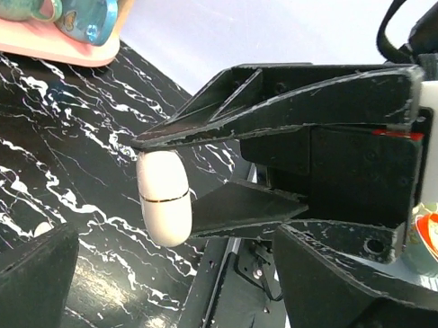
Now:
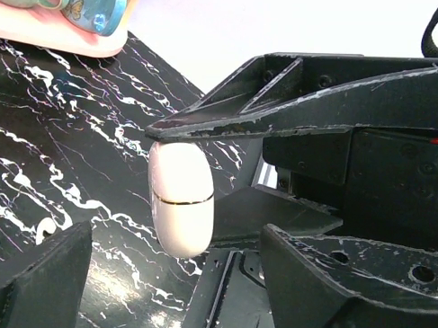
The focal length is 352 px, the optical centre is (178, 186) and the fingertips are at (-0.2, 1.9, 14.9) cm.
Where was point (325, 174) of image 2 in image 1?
[293, 166]
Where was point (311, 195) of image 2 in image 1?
[283, 186]
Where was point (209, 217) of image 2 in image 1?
[188, 211]
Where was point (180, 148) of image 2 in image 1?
[161, 155]
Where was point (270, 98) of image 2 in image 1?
[235, 106]
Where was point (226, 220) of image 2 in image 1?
[208, 213]
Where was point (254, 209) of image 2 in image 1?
[232, 202]
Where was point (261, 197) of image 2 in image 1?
[240, 190]
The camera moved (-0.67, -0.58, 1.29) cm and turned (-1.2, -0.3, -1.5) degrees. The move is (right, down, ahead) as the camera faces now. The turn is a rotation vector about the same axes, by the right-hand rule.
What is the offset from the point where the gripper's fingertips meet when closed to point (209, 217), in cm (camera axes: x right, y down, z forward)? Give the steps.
Match in image 1: (188, 211)
Lens distortion: small
Corrected for the turn = (188, 211) rotated by (1.2, 0.3, 1.5) degrees = (189, 204)
Parallax in x = 189 - 209 = -20 px
Pixels from centre = 189 - 178 = 11 px
Depth = (focal length × move right - pixels from centre × move ahead) / parallax = (352 × (-0.67) - 11 × 1.29) / (-20) = (-235.84 - 14.19) / (-20) = -250.03 / (-20) = 12.5 cm
Right of the camera = (x - centre x) × depth / focal length = (209 - 178) × 12.5 / 352 = 1.1 cm
Down from the camera = (y - centre y) × depth / focal length = (217 - 186) × 12.5 / 352 = 1.1 cm
Offset = (right, down, depth) - fingertips = (1.1, 1.1, 12.5) - (-0.2, 1.9, 14.9) = (1.3, -0.8, -2.4) cm
If I closed now, would that point be between the fingertips? no
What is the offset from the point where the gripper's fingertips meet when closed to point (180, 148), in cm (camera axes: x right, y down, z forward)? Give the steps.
Match in image 1: (161, 155)
Lens distortion: small
Corrected for the turn = (161, 155) rotated by (1.2, 0.3, 1.5) degrees = (164, 147)
Parallax in x = 164 - 180 = -16 px
Pixels from centre = 164 - 178 = -14 px
Depth = (focal length × move right - pixels from centre × move ahead) / parallax = (352 × (-0.67) - (-14) × 1.29) / (-16) = (-235.84 - (-18.06)) / (-16) = -217.78 / (-16) = 13.6 cm
Right of the camera = (x - centre x) × depth / focal length = (180 - 178) × 13.6 / 352 = 0.1 cm
Down from the camera = (y - centre y) × depth / focal length = (148 - 186) × 13.6 / 352 = -1.5 cm
Offset = (right, down, depth) - fingertips = (0.1, -1.5, 13.6) - (-0.2, 1.9, 14.9) = (0.3, -3.4, -1.3) cm
If I closed now, would that point be between the fingertips? no
